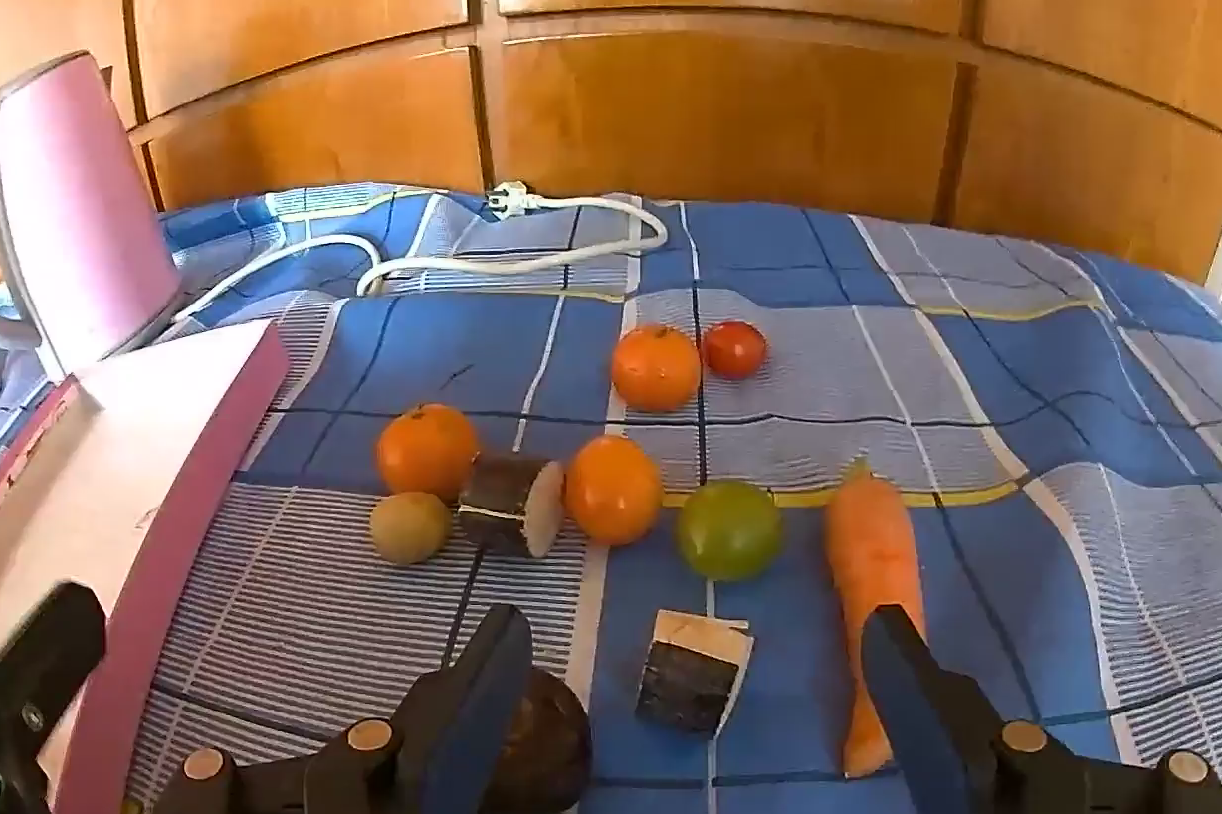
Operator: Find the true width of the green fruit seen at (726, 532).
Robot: roughly 3.3 cm
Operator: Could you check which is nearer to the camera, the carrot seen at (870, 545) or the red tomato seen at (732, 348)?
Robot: the carrot
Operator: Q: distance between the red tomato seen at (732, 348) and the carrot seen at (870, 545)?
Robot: roughly 12.9 cm
